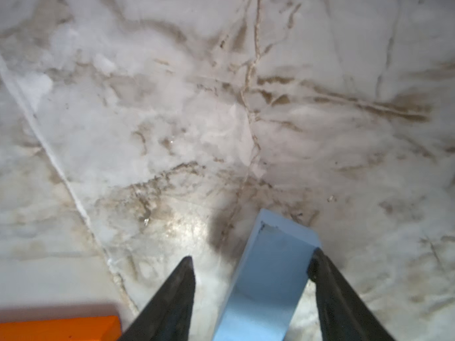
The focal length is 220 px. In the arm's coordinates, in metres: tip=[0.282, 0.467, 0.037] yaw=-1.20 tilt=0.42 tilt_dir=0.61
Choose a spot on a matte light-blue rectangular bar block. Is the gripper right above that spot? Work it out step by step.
Matte light-blue rectangular bar block: pixel (269, 280)
Spot straight below the gripper: (257, 268)
Gap right in the image ≈ 0.006 m
Gap up in the image ≈ -0.004 m
Image right, in the arm's axes = (cos(yaw), sin(yaw)) = (cos(-1.20), sin(-1.20)) = (0.362, -0.932)
Image up, in the arm's axes = (-sin(yaw), cos(yaw)) = (0.932, 0.362)
Move = gap right * image right + gap up * image up = 0.006 * (0.362, -0.932) + (-0.004) * (0.932, 0.362) = (-0.002, -0.007) m
Goal = tip + move = (0.282, 0.467) + (-0.002, -0.007) = (0.280, 0.460) m
Distance to move = sqrt((-0.002)^2 + (-0.007)^2) = 0.007 m
Lined up (within 0.02 m)? 0.007 < 0.02, so yes
